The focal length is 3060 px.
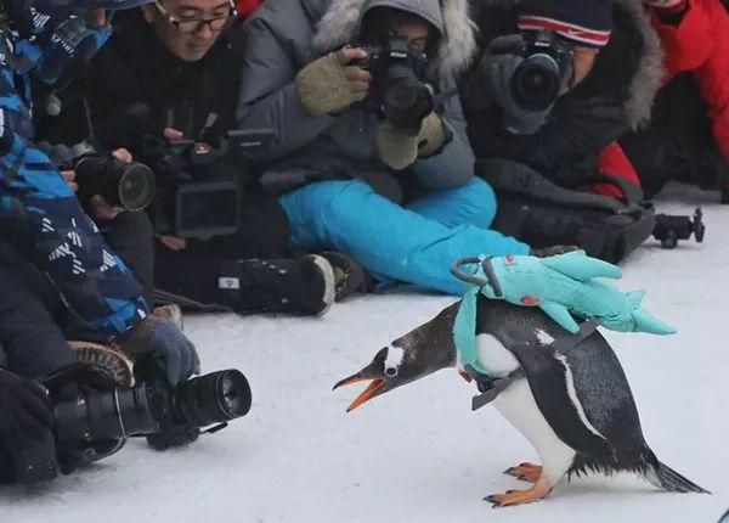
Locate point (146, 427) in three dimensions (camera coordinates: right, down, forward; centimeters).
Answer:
(-29, 22, 413)

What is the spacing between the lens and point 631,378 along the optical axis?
5199 millimetres

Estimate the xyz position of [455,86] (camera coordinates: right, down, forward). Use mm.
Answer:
(199, -384, 6746)

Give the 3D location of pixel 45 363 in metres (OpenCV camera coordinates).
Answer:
(-0.45, 0.14, 4.34)

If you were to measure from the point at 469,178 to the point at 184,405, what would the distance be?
2725 mm

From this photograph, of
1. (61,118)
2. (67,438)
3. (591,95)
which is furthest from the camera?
(591,95)

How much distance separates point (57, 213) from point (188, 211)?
1283mm

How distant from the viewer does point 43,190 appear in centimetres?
444

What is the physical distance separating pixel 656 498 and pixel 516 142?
354 cm

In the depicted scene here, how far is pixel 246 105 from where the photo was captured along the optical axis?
6258 millimetres

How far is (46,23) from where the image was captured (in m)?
4.51

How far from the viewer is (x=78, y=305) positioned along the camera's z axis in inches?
177

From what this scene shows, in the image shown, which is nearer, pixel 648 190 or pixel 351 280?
pixel 351 280

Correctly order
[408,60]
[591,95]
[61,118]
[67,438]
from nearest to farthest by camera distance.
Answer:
1. [67,438]
2. [61,118]
3. [408,60]
4. [591,95]

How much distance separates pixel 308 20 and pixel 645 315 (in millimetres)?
2635

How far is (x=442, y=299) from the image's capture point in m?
6.26

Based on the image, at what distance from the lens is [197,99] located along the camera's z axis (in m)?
5.93

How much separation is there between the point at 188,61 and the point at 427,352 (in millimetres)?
1921

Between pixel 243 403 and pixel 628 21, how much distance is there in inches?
132

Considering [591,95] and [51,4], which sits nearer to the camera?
[51,4]

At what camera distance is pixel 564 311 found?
3879 mm

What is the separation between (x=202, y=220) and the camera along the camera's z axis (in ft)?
18.9

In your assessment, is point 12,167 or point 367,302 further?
point 367,302
